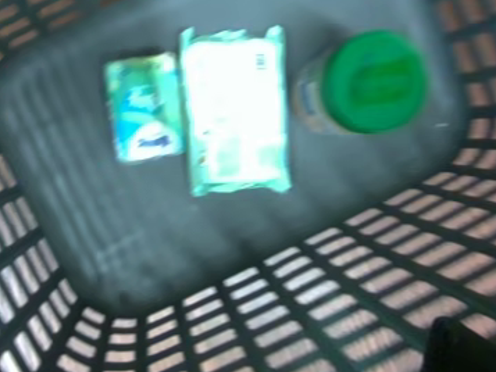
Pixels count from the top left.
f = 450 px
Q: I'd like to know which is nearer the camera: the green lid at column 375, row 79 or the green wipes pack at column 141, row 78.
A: green lid
